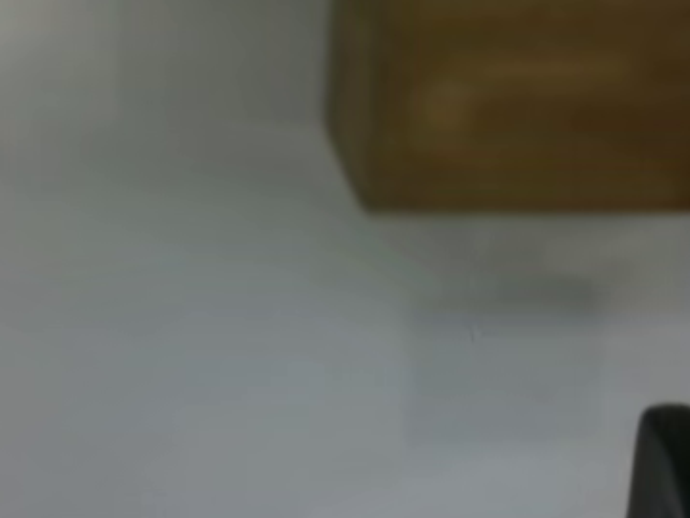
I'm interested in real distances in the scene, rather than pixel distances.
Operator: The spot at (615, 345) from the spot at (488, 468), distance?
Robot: around 0.023 meters
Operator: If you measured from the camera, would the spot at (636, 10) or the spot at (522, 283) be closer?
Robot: the spot at (636, 10)
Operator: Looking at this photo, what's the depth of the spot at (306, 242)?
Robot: around 0.140 meters
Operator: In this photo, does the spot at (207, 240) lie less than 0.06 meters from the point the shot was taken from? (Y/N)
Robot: N
